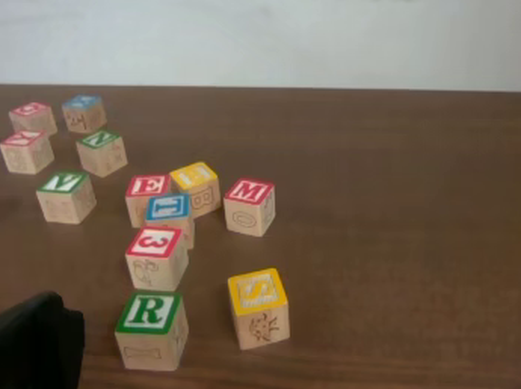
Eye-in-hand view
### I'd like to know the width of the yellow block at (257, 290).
2.9 cm

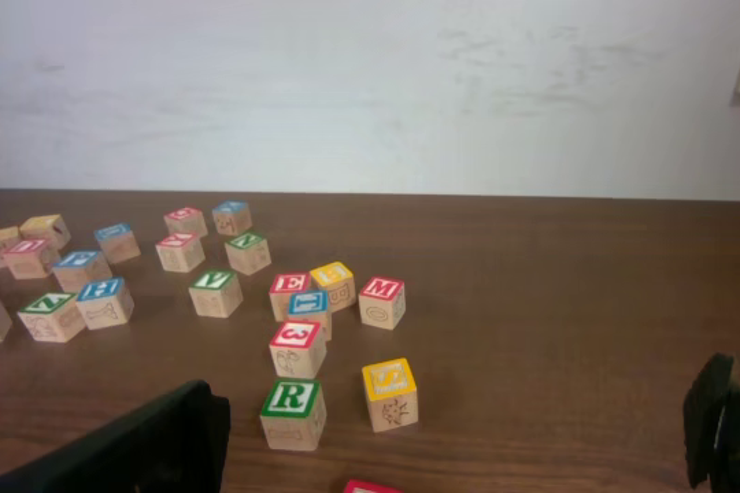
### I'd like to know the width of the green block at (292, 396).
3.0 cm

